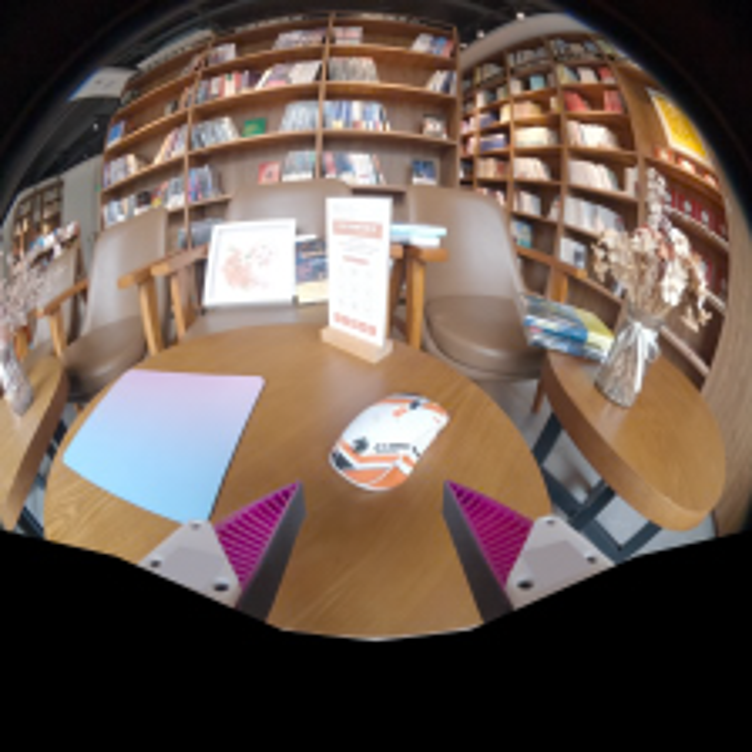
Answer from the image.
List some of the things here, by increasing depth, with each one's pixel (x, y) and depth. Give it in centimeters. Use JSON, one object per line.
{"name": "white orange computer mouse", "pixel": [381, 448], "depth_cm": 22.7}
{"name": "pink blue mouse pad", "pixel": [162, 444], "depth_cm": 24.1}
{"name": "white sign stand", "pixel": [357, 229], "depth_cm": 33.1}
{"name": "book", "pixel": [552, 317], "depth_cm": 47.5}
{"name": "framed picture", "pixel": [246, 260], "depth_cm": 80.3}
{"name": "brown leather chair", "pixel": [471, 313], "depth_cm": 82.2}
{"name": "book", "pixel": [310, 250], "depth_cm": 83.5}
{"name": "brown leather chair", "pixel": [303, 203], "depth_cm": 84.3}
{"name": "book", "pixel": [270, 172], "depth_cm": 150.6}
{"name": "book", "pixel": [424, 172], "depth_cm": 157.1}

